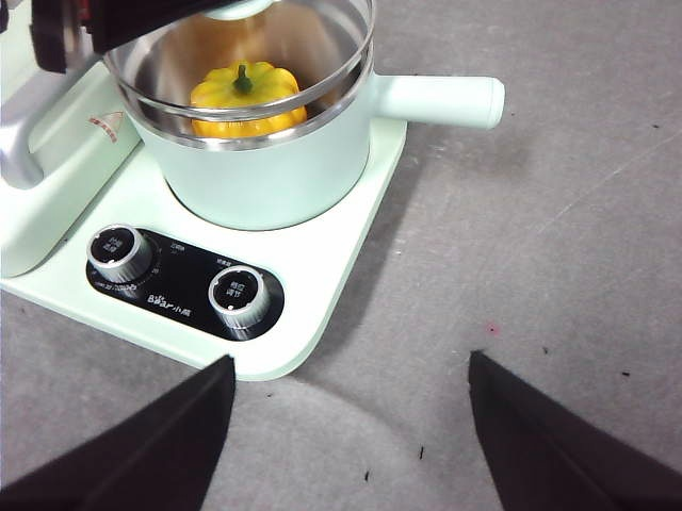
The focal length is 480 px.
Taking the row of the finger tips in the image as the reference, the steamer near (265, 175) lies above it.
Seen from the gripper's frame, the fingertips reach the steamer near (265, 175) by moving 49 millimetres left, 14 millimetres up and 173 millimetres forward.
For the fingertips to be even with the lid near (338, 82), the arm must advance 179 millimetres.
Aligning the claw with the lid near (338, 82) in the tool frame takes 7 millimetres left and 64 millimetres up.
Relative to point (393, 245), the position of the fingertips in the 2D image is lower.
